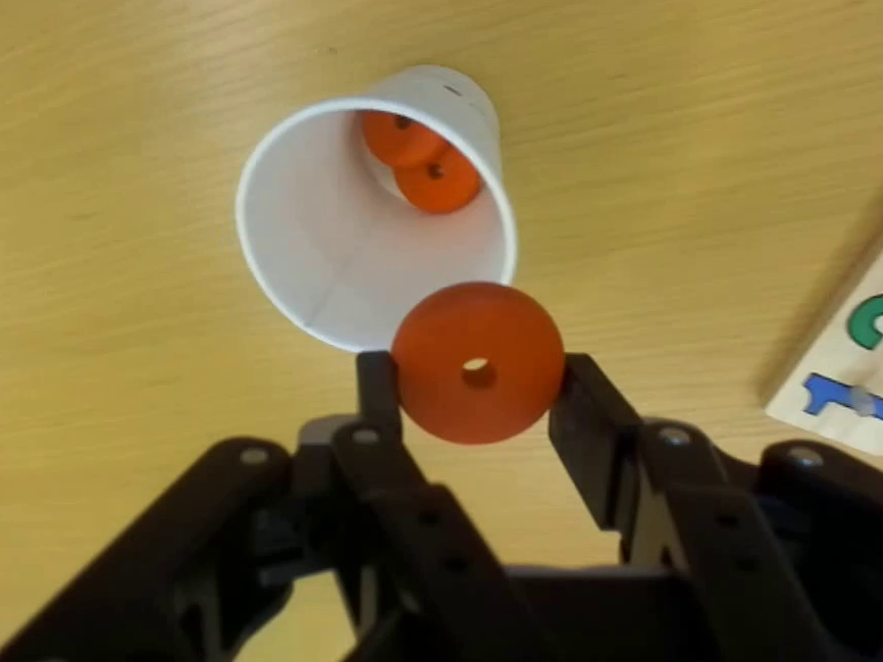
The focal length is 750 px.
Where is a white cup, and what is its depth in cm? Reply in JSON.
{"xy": [317, 222], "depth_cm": 28.5}
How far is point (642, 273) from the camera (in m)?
0.329
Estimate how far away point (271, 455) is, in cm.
11.8
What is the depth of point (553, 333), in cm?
15.9
